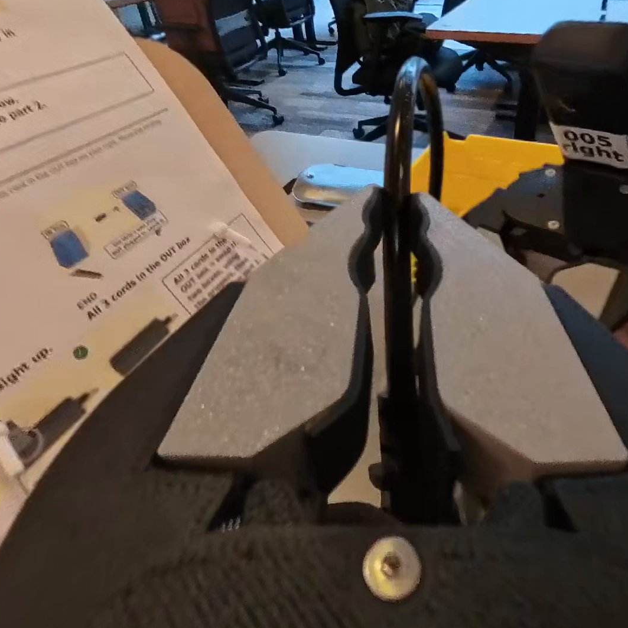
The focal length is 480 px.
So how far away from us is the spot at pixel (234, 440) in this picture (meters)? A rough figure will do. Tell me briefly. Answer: From the viewpoint of this photo, the spot at pixel (234, 440) is 0.07 meters away.
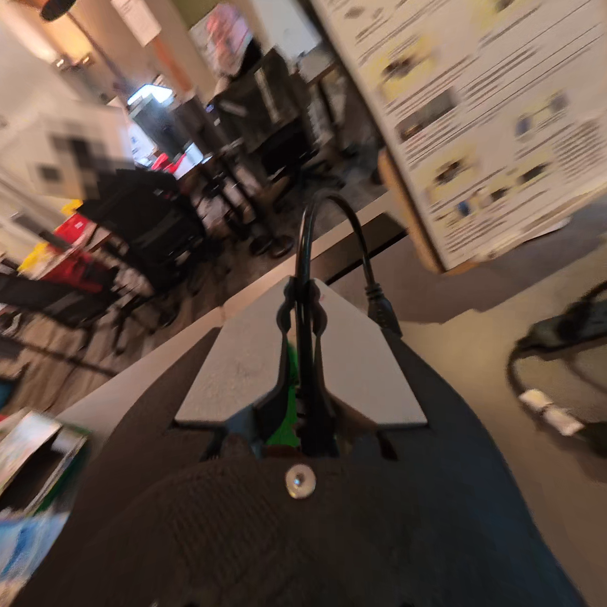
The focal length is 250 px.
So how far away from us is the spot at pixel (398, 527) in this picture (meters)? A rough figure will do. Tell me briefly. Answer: From the viewpoint of this photo, the spot at pixel (398, 527) is 0.04 meters away.
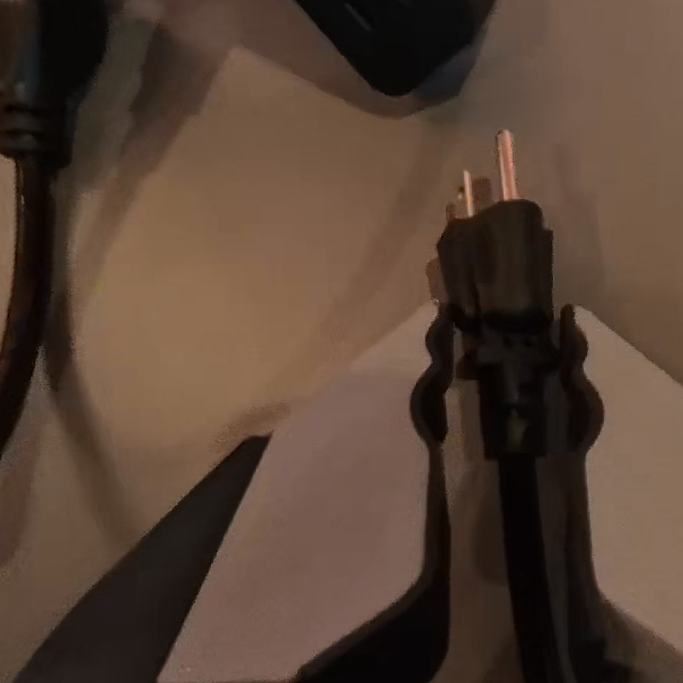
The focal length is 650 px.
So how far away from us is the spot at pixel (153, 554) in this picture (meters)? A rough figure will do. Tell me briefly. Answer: From the viewpoint of this photo, the spot at pixel (153, 554) is 0.08 meters away.
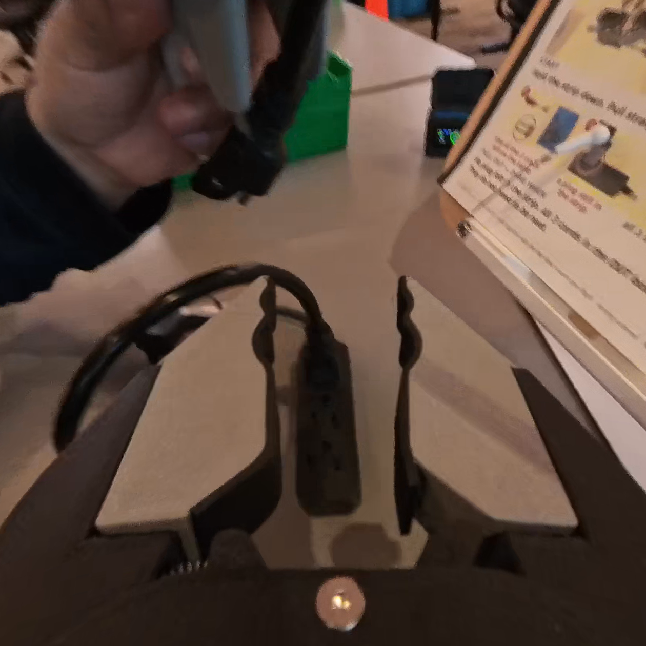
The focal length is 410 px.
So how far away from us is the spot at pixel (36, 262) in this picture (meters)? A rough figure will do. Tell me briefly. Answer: From the viewpoint of this photo, the spot at pixel (36, 262) is 0.25 meters away.
